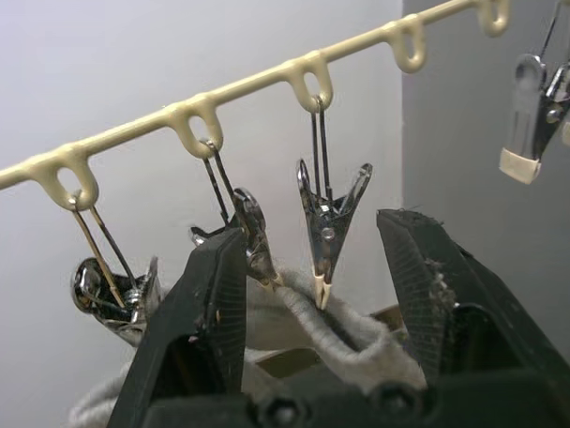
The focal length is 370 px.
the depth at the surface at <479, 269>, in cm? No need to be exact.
7
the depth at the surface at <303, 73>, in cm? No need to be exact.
15
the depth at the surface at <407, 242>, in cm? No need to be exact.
8
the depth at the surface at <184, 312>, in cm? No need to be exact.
7
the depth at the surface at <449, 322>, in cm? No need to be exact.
7
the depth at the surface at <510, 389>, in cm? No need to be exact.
5
